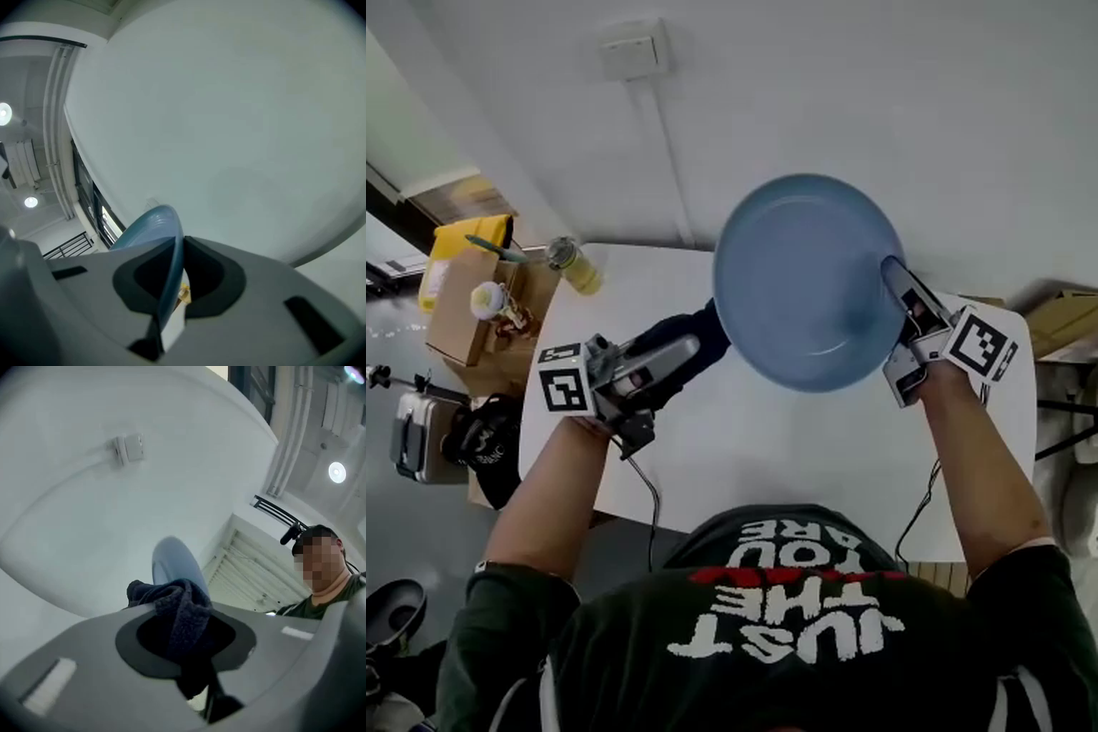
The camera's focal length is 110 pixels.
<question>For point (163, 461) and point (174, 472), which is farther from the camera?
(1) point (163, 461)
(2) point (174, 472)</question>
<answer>(2) point (174, 472)</answer>
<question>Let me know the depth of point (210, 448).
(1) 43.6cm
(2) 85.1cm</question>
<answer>(1) 43.6cm</answer>
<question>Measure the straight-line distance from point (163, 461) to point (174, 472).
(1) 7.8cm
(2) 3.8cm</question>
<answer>(1) 7.8cm</answer>
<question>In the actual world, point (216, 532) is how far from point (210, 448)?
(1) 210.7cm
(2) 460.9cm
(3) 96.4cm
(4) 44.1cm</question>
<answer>(3) 96.4cm</answer>
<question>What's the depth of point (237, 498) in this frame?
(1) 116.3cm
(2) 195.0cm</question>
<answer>(1) 116.3cm</answer>
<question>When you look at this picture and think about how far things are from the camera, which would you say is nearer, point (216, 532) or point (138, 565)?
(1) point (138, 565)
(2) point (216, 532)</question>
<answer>(1) point (138, 565)</answer>
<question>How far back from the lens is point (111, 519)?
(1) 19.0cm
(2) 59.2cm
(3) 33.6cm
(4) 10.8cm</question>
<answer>(3) 33.6cm</answer>
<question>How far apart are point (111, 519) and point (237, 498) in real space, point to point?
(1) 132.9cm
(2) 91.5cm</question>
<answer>(1) 132.9cm</answer>
